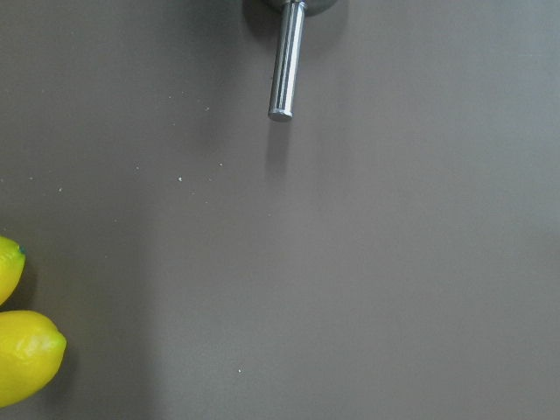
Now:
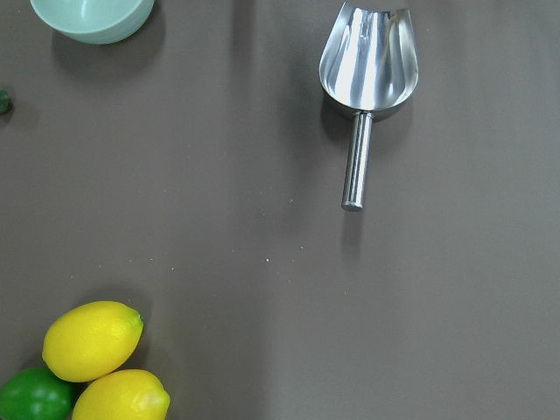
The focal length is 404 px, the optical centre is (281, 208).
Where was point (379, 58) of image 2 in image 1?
out of view
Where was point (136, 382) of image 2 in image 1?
[21, 325]
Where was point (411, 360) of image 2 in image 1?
[336, 281]
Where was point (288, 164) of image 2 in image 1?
[203, 62]
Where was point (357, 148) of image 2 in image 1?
[287, 45]
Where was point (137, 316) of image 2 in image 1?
[16, 247]
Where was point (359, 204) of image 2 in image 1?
[288, 112]
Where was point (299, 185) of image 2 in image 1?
[217, 89]
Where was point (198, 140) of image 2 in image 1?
[84, 25]
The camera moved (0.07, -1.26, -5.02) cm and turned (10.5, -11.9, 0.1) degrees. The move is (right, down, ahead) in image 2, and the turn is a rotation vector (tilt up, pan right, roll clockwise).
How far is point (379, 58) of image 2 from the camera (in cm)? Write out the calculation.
Match in image 1: out of view, so can't triangulate
Depth by eye ≈ 42.3 cm
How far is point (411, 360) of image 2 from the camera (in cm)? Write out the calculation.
Match in image 1: (336, 281)
Lens distortion: small
Corrected for the turn = (336, 281) rotated by (-10.5, 11.9, -0.1) degrees = (431, 367)
Parallax in x = 431 - 411 = 20 px
Pixels from centre = 431 - 281 = 150 px
Depth = (focal length × move right - pixels from centre × move ahead) / parallax = (404 × 0.07 - 150 × (-5.02)) / 20 = (28.28 - (-753)) / 20 = 781.28 / 20 = 39.1 cm
